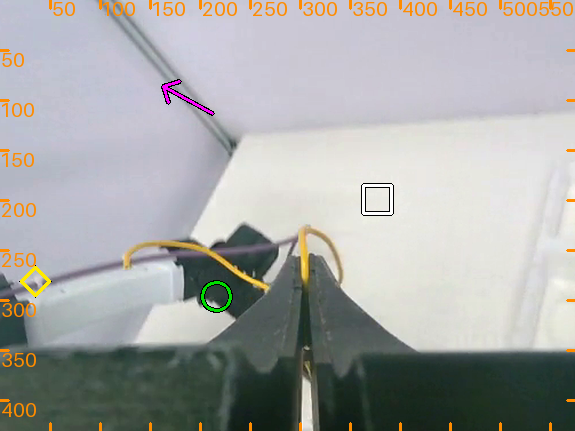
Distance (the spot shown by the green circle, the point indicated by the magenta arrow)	64.5cm
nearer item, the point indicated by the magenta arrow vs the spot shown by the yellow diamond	The spot shown by the yellow diamond
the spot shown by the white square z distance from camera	83.4cm
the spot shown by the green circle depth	60.3cm
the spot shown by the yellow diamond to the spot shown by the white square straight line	57.3cm
